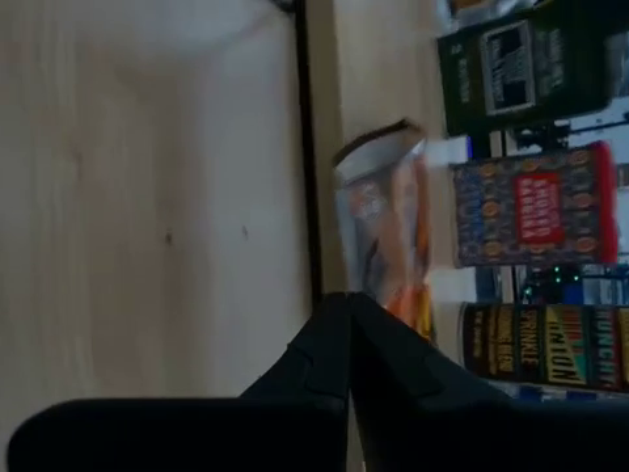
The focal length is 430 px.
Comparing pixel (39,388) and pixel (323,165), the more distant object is pixel (39,388).
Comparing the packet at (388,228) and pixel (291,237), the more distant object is pixel (291,237).
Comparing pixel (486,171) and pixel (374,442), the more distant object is pixel (486,171).
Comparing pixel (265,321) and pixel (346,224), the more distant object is pixel (265,321).
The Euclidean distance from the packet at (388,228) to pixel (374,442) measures seven centimetres.
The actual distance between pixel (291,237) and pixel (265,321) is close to eight centimetres.
